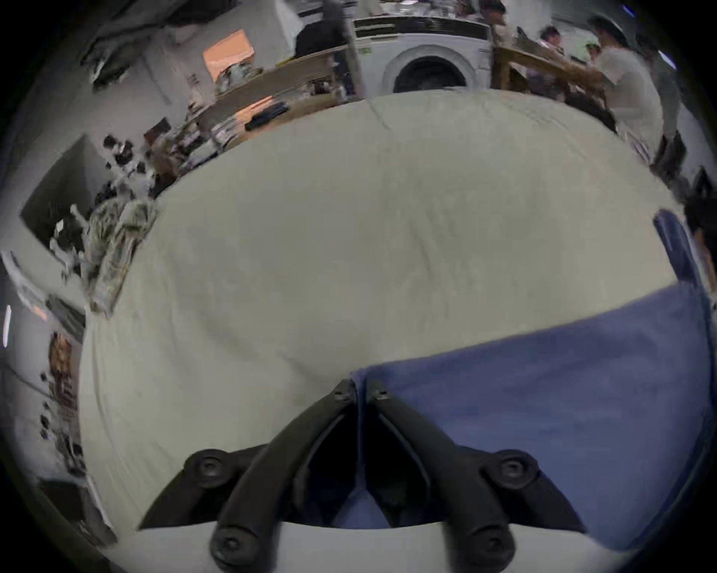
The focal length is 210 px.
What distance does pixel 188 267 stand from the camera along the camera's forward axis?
19.6 cm

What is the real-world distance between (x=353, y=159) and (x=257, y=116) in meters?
1.451

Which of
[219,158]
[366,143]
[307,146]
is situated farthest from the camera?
[219,158]

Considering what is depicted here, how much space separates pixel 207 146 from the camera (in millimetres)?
2065

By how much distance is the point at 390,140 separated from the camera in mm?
227

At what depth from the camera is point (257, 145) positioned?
1.170ft

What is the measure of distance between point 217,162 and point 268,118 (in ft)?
3.381

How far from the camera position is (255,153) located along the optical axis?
32.4 centimetres

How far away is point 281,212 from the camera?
0.197 meters

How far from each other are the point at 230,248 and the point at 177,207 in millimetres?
292

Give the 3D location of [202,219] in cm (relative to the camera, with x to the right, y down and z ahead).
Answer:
(-22.5, -9.8, 24.1)

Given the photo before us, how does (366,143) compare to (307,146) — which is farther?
(307,146)

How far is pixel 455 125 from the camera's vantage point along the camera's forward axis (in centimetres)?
22.3

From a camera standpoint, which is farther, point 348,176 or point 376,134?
point 376,134

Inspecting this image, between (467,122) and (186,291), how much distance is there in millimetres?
430

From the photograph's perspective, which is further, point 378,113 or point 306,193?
point 378,113

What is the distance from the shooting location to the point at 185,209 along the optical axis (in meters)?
0.287

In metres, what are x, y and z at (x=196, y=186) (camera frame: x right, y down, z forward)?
(-0.346, -0.216, 0.335)

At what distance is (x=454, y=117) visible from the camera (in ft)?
0.787

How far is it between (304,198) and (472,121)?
11.07 inches

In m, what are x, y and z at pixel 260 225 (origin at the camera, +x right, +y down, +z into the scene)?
(-0.099, -0.063, 0.195)

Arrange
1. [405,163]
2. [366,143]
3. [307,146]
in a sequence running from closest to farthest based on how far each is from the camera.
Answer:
[405,163] < [366,143] < [307,146]

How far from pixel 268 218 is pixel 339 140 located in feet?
0.537
